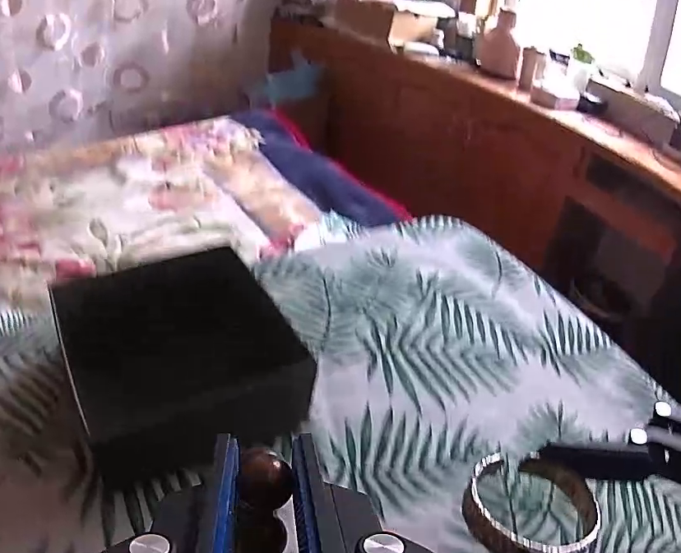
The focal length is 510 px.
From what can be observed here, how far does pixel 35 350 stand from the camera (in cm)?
30.9

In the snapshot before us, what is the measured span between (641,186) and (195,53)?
174.7cm

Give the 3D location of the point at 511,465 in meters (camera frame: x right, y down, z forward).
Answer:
(0.114, 0.119, 0.299)

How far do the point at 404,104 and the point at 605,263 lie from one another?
2.952 feet

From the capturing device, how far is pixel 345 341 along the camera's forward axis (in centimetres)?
36.9

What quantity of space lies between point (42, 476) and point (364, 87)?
5.861ft

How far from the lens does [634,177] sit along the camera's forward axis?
1.126m

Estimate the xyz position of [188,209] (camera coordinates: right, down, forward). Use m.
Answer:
(-0.324, -0.150, 1.055)

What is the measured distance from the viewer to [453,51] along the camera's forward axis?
68.37 inches

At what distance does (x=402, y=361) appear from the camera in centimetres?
36.1

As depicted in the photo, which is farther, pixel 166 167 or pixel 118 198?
pixel 166 167

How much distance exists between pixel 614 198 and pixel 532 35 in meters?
0.701

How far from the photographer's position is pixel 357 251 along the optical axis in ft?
1.529

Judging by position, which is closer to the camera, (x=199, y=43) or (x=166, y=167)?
(x=166, y=167)

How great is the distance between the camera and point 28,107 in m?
1.636

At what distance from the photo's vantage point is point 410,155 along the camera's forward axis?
1.731 meters

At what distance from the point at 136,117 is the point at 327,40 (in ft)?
2.817

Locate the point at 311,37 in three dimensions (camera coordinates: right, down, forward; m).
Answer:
(-0.092, -0.999, 1.941)

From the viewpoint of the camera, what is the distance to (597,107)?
4.662 feet

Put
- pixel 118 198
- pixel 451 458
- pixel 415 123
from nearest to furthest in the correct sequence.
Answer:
pixel 451 458 < pixel 118 198 < pixel 415 123

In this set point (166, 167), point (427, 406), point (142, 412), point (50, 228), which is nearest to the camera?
point (142, 412)

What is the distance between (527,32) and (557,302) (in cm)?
144.0
